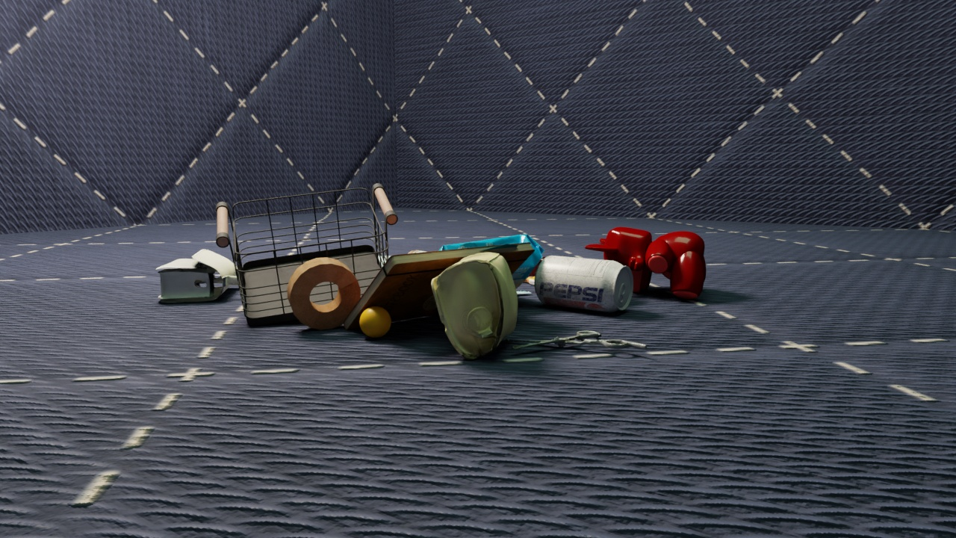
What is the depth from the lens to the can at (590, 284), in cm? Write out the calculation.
Opposite edges: (535, 278), (633, 289)
Actual span parallel to the image plane ≈ 15.1 cm
Span in the image = √((633 - 535)² + (289 - 278)²) = 99 px
Focal length ≈ 690 px
Depth = focal length · actual span / span in the image = 690 · 15.1 / 99 = 105.2 cm
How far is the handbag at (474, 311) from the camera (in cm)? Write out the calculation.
Opposite edges: (461, 258), (493, 351)
Actual span parallel to the image plane ≈ 11.6 cm
Span in the image = √((493 - 461)² + (351 - 258)²) = 98 px
Depth = focal length · actual span / span in the image = 690 · 11.6 / 98 = 81.7 cm
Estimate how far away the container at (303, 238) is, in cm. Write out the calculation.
Opposite edges: (217, 221), (398, 221)
Actual span parallel to the image plane ≈ 26.3 cm
Span in the image = 398 - 217 = 181 px
Depth = focal length · actual span / span in the image = 690 · 26.3 / 181 = 100.3 cm
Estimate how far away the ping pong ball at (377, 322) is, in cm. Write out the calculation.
Opposite edges: (358, 322), (391, 322)
Actual span parallel to the image plane ≈ 4.2 cm
Span in the image = 391 - 358 = 33 px
Depth = focal length · actual span / span in the image = 690 · 4.2 / 33 = 87.8 cm
